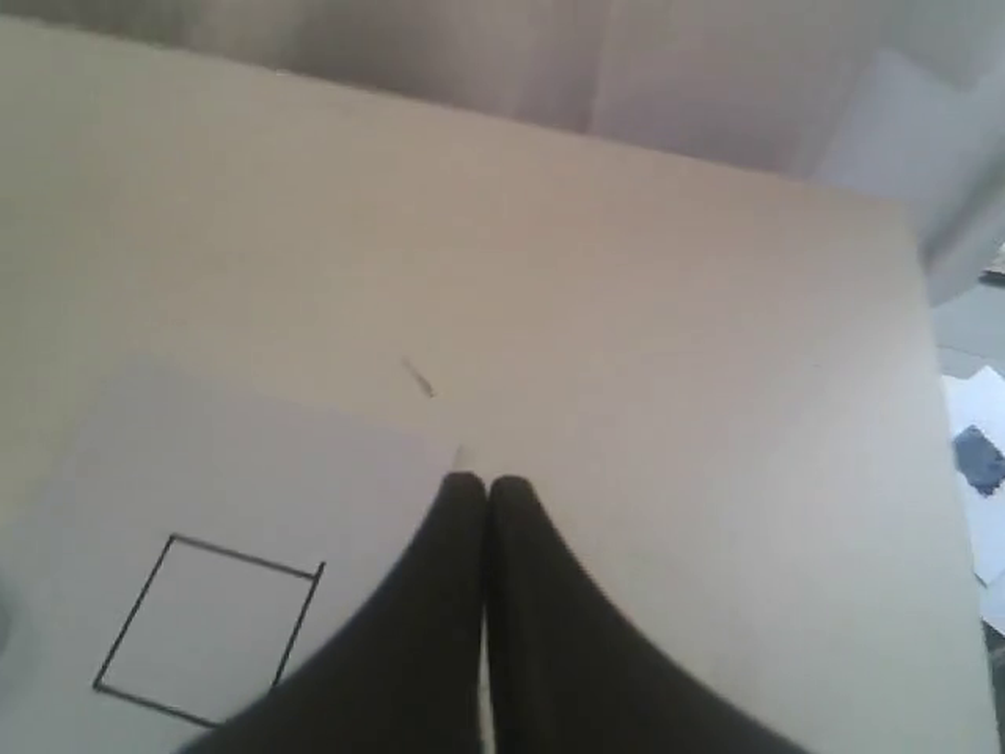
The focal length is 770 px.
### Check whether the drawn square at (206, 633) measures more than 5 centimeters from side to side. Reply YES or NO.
YES

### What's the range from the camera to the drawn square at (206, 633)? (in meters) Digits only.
0.404

